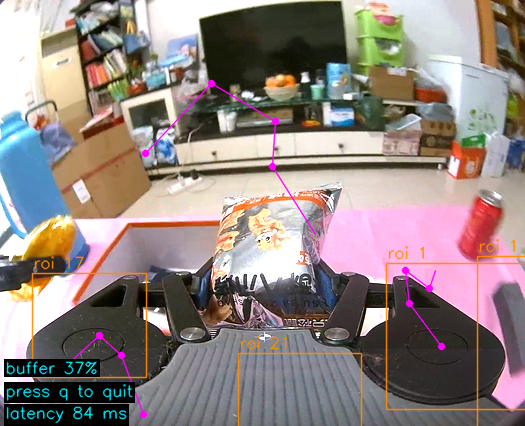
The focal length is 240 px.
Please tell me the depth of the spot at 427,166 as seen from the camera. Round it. 1.5 metres
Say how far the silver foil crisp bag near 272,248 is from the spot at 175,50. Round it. 2.3 metres
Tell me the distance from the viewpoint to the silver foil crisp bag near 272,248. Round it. 0.1 metres
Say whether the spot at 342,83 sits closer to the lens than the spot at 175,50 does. yes
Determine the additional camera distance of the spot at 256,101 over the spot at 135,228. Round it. 1.1 metres
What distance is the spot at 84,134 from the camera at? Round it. 1.5 metres
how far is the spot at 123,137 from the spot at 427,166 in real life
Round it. 2.1 metres
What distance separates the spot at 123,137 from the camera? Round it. 1.4 metres
